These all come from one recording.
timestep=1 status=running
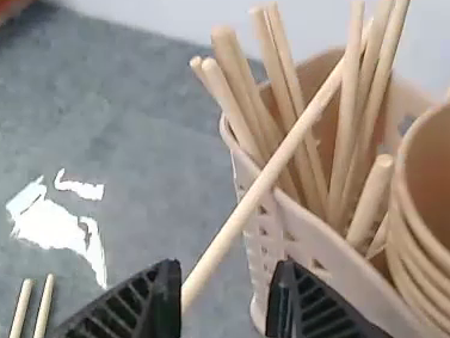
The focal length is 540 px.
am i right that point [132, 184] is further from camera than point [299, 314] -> Yes
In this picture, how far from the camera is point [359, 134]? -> 0.217 meters
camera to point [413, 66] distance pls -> 0.420 meters
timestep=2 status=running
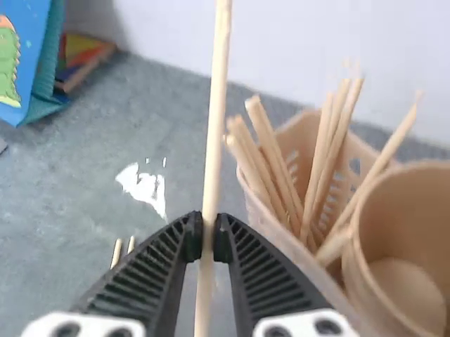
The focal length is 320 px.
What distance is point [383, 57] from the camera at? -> 0.332 meters
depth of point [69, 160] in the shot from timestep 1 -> 0.415 meters
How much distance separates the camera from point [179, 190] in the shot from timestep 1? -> 0.385 meters
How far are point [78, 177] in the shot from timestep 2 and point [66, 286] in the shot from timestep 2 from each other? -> 0.142 meters
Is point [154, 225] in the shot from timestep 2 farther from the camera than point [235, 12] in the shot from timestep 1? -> No
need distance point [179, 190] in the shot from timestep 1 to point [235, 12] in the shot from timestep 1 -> 0.181 meters
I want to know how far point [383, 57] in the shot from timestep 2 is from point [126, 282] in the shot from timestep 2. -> 0.341 meters
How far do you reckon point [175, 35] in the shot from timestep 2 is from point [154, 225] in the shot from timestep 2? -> 0.275 meters
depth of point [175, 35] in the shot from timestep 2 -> 0.459 meters
